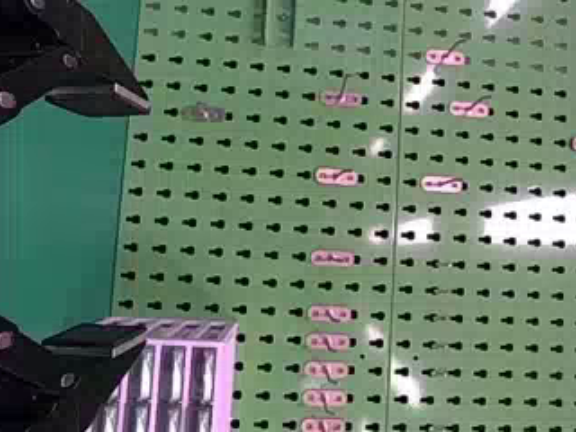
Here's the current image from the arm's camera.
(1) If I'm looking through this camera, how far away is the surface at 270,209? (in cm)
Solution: ~70.1 cm
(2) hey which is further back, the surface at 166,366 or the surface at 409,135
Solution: the surface at 409,135
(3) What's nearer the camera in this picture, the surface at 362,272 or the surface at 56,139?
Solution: the surface at 56,139
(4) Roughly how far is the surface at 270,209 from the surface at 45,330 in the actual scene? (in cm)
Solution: ~36.9 cm
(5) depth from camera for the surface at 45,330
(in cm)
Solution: ~51.5 cm
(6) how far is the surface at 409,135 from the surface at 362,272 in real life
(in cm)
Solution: ~26.8 cm
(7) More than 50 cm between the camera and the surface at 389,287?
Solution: yep
